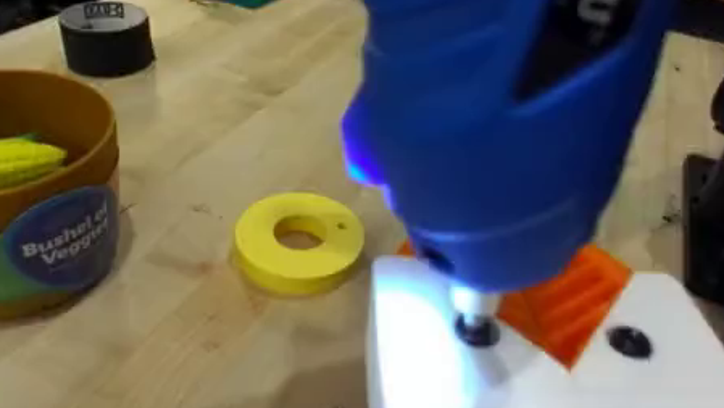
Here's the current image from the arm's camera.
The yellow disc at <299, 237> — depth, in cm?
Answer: 42 centimetres
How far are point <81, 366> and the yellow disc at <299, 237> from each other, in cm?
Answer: 16 centimetres
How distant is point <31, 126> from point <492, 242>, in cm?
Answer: 37 centimetres
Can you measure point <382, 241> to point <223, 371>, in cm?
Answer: 15 centimetres
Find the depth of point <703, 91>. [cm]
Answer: 71 centimetres
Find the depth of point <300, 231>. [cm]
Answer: 42 centimetres
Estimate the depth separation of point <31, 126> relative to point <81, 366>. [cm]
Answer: 7 centimetres
